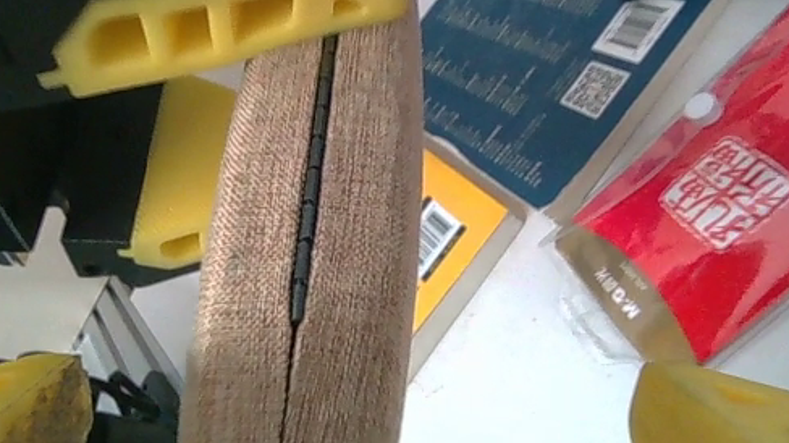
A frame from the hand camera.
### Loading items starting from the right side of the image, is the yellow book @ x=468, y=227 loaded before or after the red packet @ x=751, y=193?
after

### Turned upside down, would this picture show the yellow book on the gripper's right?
no

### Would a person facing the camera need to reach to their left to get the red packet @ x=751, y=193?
yes

